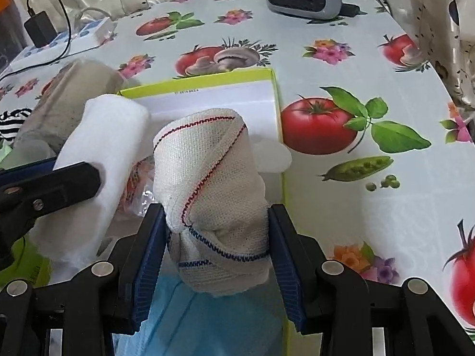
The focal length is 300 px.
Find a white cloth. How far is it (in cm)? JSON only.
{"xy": [209, 185], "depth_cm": 11.1}
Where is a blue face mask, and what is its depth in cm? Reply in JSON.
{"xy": [197, 345], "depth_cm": 10.9}
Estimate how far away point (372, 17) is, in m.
0.341
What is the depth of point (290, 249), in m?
0.086
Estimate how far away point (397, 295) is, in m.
0.061
